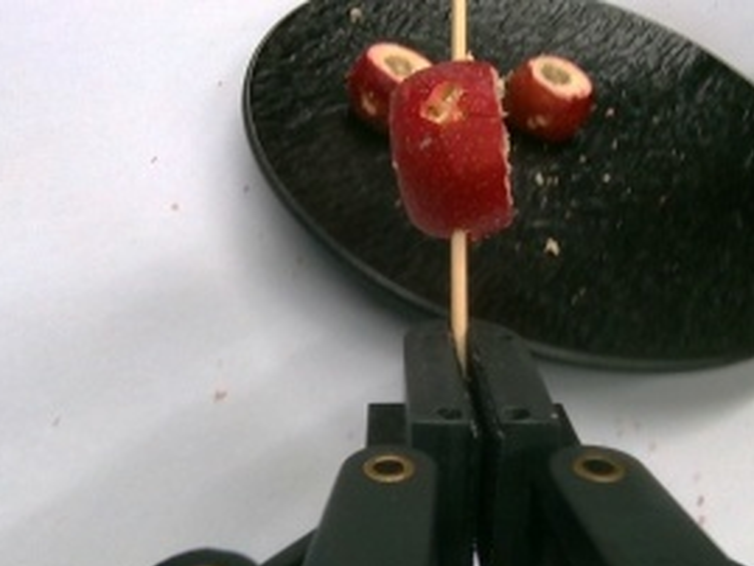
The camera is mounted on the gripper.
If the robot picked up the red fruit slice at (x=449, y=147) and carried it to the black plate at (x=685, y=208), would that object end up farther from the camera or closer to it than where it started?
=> farther
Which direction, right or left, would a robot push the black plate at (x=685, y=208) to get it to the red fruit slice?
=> left
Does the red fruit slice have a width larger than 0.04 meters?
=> no
